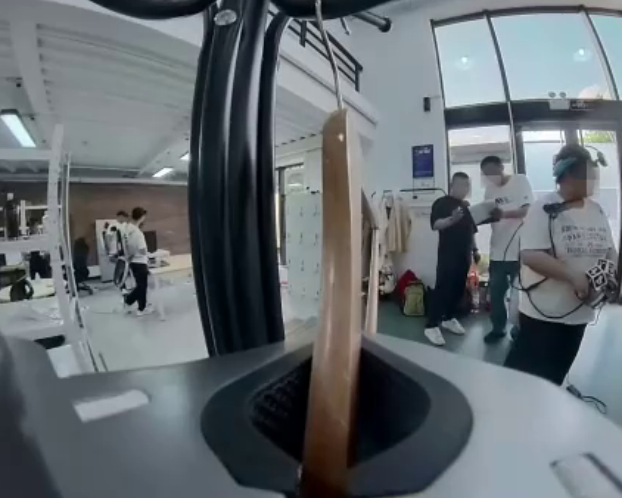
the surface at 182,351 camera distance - 231 centimetres
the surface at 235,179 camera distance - 13 centimetres
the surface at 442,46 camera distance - 217 centimetres
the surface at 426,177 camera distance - 256 centimetres
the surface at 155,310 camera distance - 338 centimetres
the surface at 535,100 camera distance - 157 centimetres
